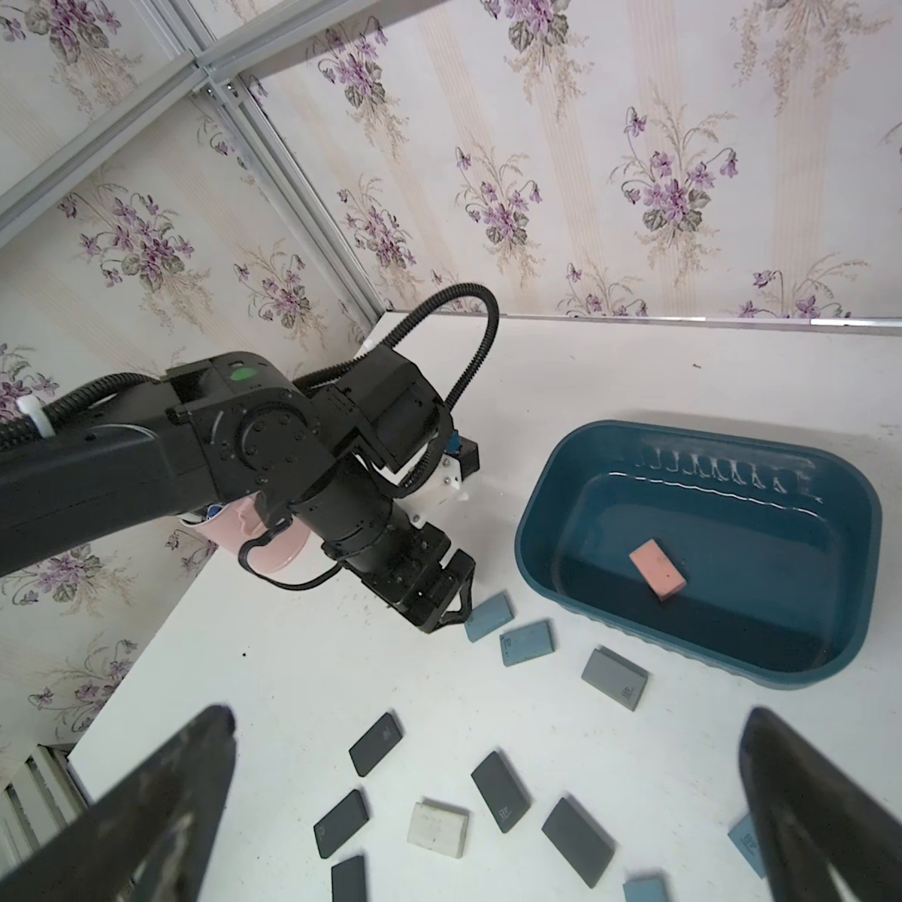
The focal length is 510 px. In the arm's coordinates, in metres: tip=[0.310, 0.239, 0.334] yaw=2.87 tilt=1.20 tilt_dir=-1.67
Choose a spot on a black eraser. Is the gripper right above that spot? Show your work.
Black eraser: at (344, 818)
Spot straight below the gripper: (685, 861)
Offset right in the picture ~ -0.261 m
Offset up in the picture ~ 0.029 m
Picture right, in the arm's axes = (cos(yaw), sin(yaw)) = (cos(2.87), sin(2.87)) = (-0.963, 0.268)
Picture up, in the arm's axes = (-sin(yaw), cos(yaw)) = (-0.268, -0.963)
Move = offset right * picture right + offset up * picture up = -0.261 * (-0.963, 0.268) + 0.029 * (-0.268, -0.963) = (0.244, -0.098) m
Target = tip + move = (0.310, 0.239) + (0.244, -0.098) = (0.554, 0.141) m
Length of the move = sqrt(0.244**2 + (-0.098)**2) = 0.263 m
Lined up (within 0.02 m)? 0.263 >= 0.02, so no
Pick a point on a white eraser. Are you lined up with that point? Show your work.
White eraser: at (439, 828)
Spot straight below the gripper: (685, 861)
Offset right in the picture ~ -0.174 m
Offset up in the picture ~ 0.020 m
Picture right, in the arm's axes = (cos(yaw), sin(yaw)) = (cos(2.87), sin(2.87)) = (-0.963, 0.268)
Picture up, in the arm's axes = (-sin(yaw), cos(yaw)) = (-0.268, -0.963)
Move = offset right * picture right + offset up * picture up = -0.174 * (-0.963, 0.268) + 0.020 * (-0.268, -0.963) = (0.162, -0.066) m
Target = tip + move = (0.310, 0.239) + (0.162, -0.066) = (0.472, 0.173) m
Length of the move = sqrt(0.162**2 + (-0.066)**2) = 0.175 m
Lined up (within 0.02 m)? 0.175 >= 0.02, so no
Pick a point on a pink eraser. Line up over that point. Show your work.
Pink eraser: at (649, 561)
Spot straight below the gripper: (685, 861)
Offset right in the picture ~ 0.019 m (measured parallel to the ground, though from here the point appears left of the landing spot)
Offset up in the picture ~ 0.188 m
Picture right, in the arm's axes = (cos(yaw), sin(yaw)) = (cos(2.87), sin(2.87)) = (-0.963, 0.268)
Picture up, in the arm's axes = (-sin(yaw), cos(yaw)) = (-0.268, -0.963)
Move = offset right * picture right + offset up * picture up = 0.019 * (-0.963, 0.268) + 0.188 * (-0.268, -0.963) = (-0.069, -0.176) m
Target = tip + move = (0.310, 0.239) + (-0.069, -0.176) = (0.241, 0.063) m
Length of the move = sqrt((-0.069)**2 + (-0.176)**2) = 0.189 m
Already lined up (within 0.02 m)? 0.189 >= 0.02, so no
